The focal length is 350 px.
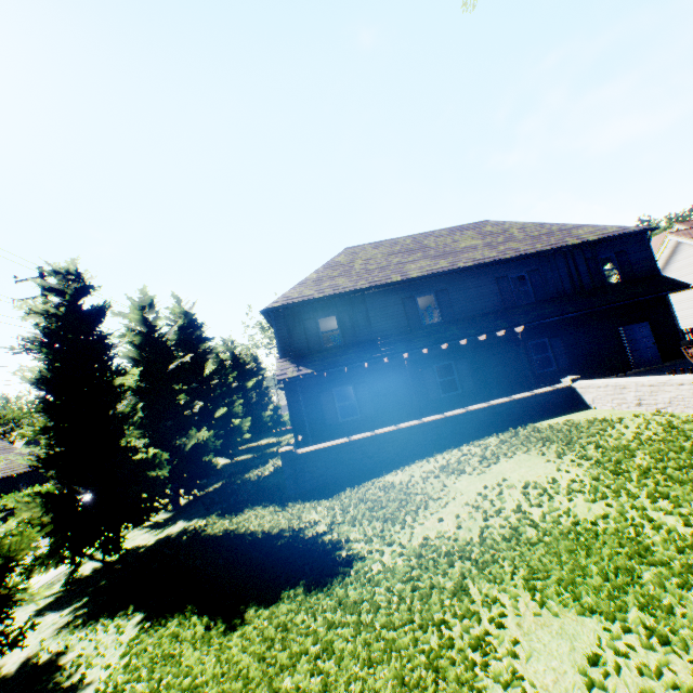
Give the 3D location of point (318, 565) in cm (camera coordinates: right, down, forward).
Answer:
(-50, 398, 629)

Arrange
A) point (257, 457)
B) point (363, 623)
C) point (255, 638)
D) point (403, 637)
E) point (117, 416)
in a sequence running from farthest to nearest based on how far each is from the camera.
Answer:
point (257, 457), point (117, 416), point (255, 638), point (363, 623), point (403, 637)

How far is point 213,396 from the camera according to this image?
77.3 ft

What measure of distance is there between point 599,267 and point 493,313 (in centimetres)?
646

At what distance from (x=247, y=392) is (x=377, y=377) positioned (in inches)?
868

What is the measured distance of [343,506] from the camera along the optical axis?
8.73m

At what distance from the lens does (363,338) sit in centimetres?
1678

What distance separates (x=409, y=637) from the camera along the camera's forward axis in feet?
12.4

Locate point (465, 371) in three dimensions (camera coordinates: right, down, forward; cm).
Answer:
(576, 124, 1683)

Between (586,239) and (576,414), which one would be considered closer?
(576,414)

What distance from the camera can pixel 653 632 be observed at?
2.95m

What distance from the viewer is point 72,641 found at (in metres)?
7.25

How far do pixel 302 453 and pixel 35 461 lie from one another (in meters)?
8.04

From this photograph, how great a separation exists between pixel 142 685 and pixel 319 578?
8.87 ft

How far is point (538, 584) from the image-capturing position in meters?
3.91

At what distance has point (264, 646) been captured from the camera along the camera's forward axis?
4539 mm

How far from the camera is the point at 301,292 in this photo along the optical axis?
17.4 metres

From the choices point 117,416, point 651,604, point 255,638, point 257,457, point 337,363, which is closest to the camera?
point 651,604

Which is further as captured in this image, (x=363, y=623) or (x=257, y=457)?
(x=257, y=457)

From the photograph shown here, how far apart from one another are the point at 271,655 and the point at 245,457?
21.1 meters

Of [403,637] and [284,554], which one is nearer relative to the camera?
[403,637]

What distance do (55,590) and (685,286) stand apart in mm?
28129

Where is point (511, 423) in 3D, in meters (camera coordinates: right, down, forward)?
(5.50, 2.58, 11.54)
